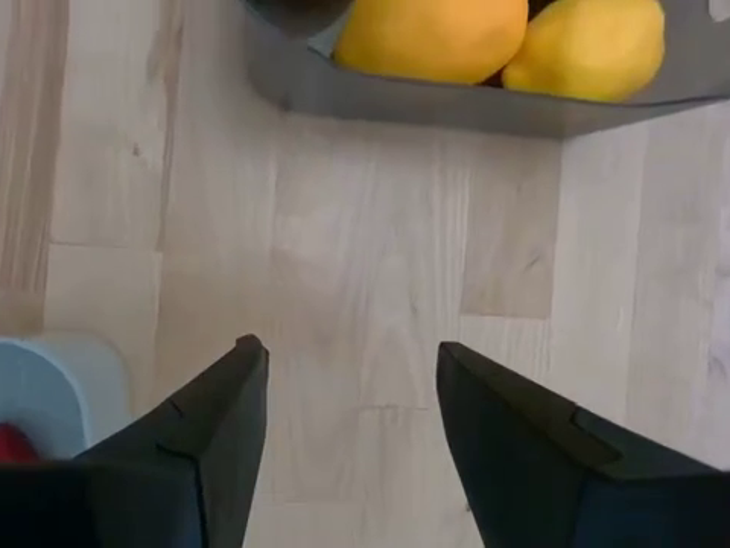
[request] Which way should the end effector shift to line up with the yellow lemon located at (x=590, y=54), left or right?
[reply] right
[request] What's the approach-axis offset to the yellow lemon located at (x=590, y=54) from the fingertips in inches?
[reply] about 4.4 in
[request] Looking through the gripper camera, what's the vertical distance between the gripper's aim line and the yellow lemon located at (x=590, y=54) in inches?
[reply] up: 2.8 in
